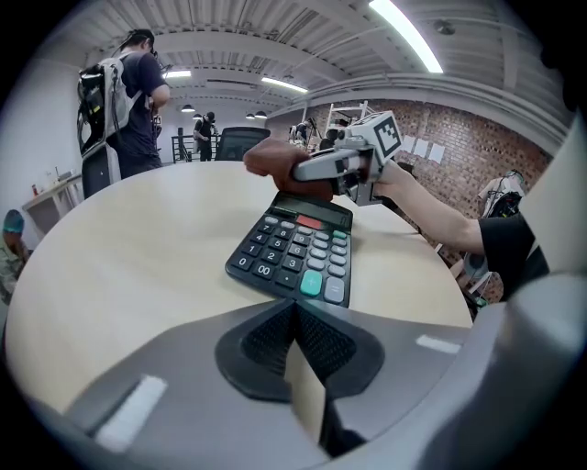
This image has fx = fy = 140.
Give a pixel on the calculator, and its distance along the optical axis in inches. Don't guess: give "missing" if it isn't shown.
(x=299, y=253), 6 in

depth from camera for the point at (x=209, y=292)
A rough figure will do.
Roughly 4 in.

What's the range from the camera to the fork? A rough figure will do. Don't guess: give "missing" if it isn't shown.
missing

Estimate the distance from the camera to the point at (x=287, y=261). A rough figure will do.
Roughly 5 in.

